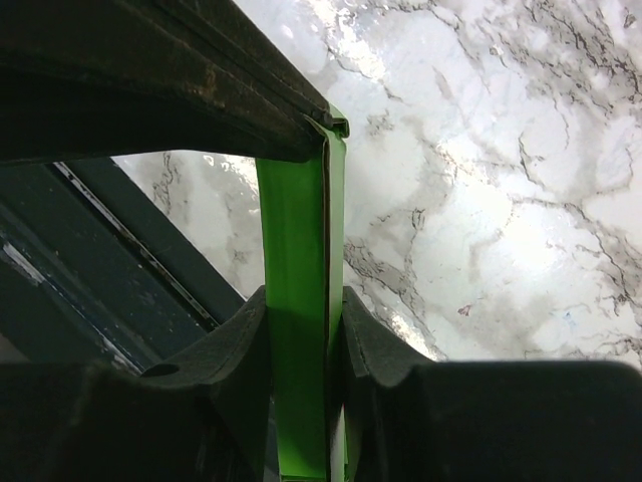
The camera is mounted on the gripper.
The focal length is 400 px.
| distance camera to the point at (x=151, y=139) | 7 cm |
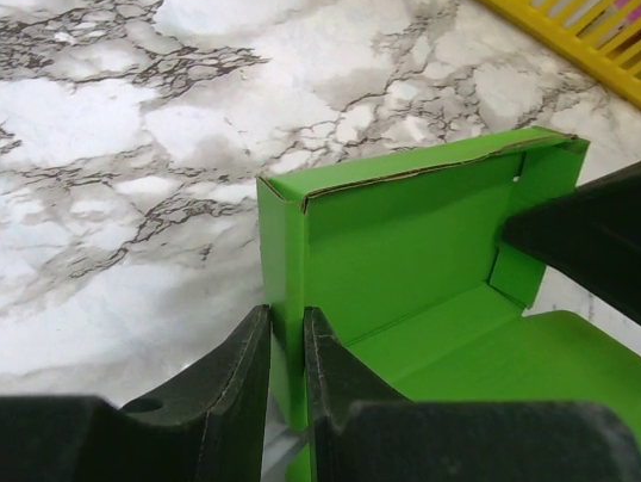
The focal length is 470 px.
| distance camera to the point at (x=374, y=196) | 16 cm |
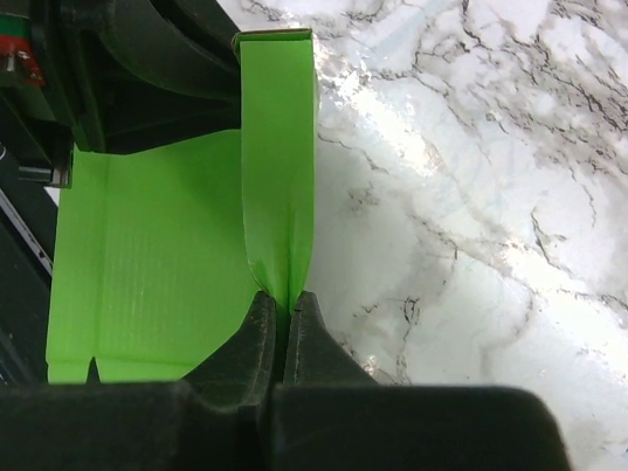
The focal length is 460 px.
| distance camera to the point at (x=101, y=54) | 12 cm |
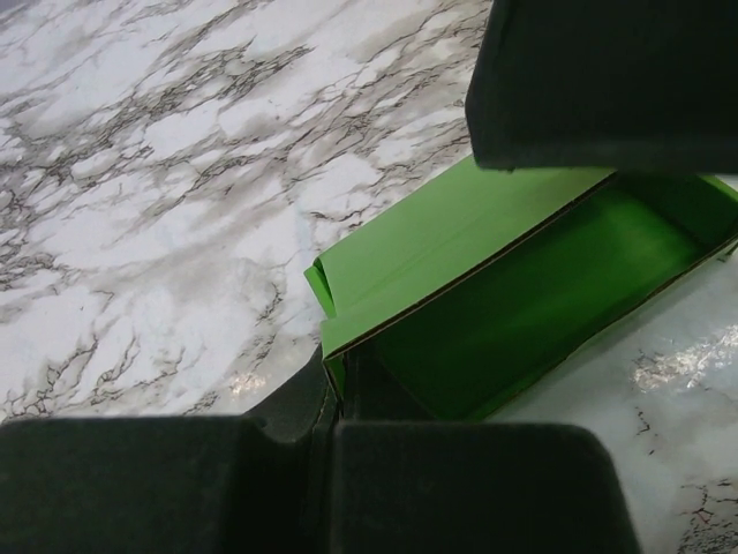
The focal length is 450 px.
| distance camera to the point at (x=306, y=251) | 21 cm |
